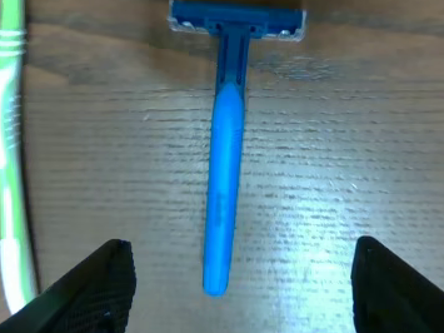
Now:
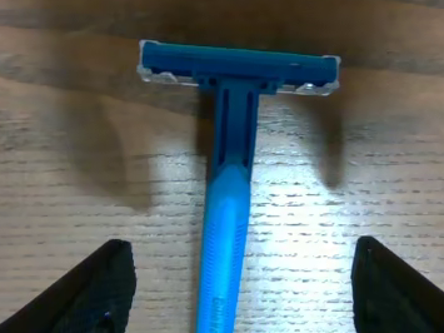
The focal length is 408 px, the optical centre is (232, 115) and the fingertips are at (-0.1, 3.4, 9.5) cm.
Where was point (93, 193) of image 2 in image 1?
[132, 118]
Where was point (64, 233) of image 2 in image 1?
[110, 151]
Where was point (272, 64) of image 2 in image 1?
[258, 13]
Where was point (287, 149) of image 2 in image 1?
[274, 85]
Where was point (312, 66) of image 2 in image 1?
[285, 16]
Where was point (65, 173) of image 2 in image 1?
[114, 102]
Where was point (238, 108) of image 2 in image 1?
[234, 45]
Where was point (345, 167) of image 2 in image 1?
[318, 100]
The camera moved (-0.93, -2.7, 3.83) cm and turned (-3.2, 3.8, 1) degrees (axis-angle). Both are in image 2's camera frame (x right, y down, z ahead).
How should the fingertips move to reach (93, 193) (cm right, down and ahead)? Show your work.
Same point in image 1: (132, 118)
Lens distortion: small
With the camera's turn undone = (132, 118) rotated by (3.2, -3.8, -1) degrees = (103, 97)
Parallax in y = 97 - 193 = -96 px
Pixels from centre = 97 - 115 = -18 px
Depth = (focal length * move down - pixels from centre * move ahead) / parallax = (408 * (-2.7) - (-18) * 3.83) / (-96) = (-1101.6 - (-68.94)) / (-96) = -1032.66 / (-96) = 10.8 cm
Right of the camera = (x - centre x) * depth / focal length = (93 - 232) * 10.8 / 408 = -3.7 cm
Down from the camera = (y - centre y) * depth / focal length = (193 - 115) * 10.8 / 408 = 2.1 cm
Offset = (right, down, depth) - fingertips = (-3.7, 2.1, 10.8) - (-0.1, 3.4, 9.5) = (-3.6, -1.3, 1.3) cm
Between the fingers? no
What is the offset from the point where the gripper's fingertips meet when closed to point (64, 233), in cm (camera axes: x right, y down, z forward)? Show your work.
Same point in image 1: (110, 151)
Lens distortion: small
With the camera's turn undone = (110, 151) rotated by (3.2, -3.8, -1) degrees = (81, 131)
Parallax in y = 131 - 233 = -102 px
Pixels from centre = 131 - 115 = 16 px
Depth = (focal length * move down - pixels from centre * move ahead) / parallax = (408 * (-2.7) - 16 * 3.83) / (-102) = (-1101.6 - 61.28) / (-102) = -1162.88 / (-102) = 11.4 cm
Right of the camera = (x - centre x) * depth / focal length = (64 - 232) * 11.4 / 408 = -4.7 cm
Down from the camera = (y - centre y) * depth / focal length = (233 - 115) * 11.4 / 408 = 3.3 cm
Offset = (right, down, depth) - fingertips = (-4.7, 3.3, 11.4) - (-0.1, 3.4, 9.5) = (-4.6, -0.1, 1.9) cm
Between the fingers? no
